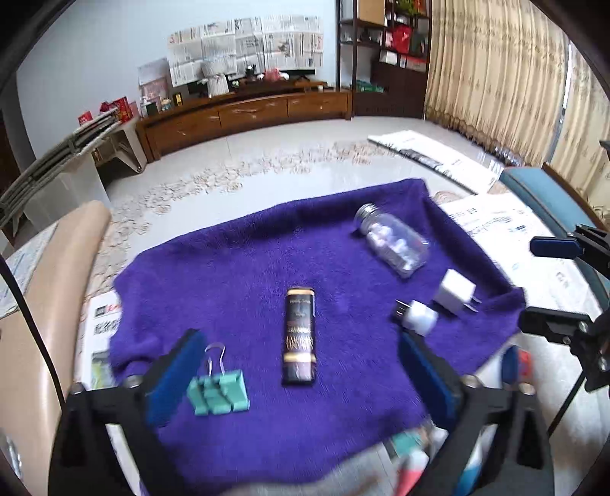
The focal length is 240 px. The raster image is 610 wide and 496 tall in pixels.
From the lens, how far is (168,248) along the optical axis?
0.671ft

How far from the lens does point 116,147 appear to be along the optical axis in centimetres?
123.0

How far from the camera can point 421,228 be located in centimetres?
24.6

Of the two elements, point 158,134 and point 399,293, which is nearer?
point 399,293

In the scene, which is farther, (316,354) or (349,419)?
(316,354)

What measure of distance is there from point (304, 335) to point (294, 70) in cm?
218.4

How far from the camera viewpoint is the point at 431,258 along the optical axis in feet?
0.732

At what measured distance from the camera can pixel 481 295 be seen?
0.185 m

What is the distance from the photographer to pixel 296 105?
1644 millimetres

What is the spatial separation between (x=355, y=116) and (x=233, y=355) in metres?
2.421

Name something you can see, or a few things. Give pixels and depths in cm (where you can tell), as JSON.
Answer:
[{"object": "beige cushion", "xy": [45, 305]}, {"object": "purple towel", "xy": [235, 267], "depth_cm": 22.2}, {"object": "blue seat", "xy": [541, 195]}, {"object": "dark brown tube", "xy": [300, 335], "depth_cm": 16.7}]

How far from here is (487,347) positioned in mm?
132

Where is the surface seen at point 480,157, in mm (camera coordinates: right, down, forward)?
(1657, -1007, 1527)

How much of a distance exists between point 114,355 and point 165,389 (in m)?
0.104

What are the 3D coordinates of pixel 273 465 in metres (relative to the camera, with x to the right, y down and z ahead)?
(-0.018, 0.133, 0.113)

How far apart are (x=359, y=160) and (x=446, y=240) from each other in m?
0.232

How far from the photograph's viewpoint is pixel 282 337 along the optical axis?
0.582 ft
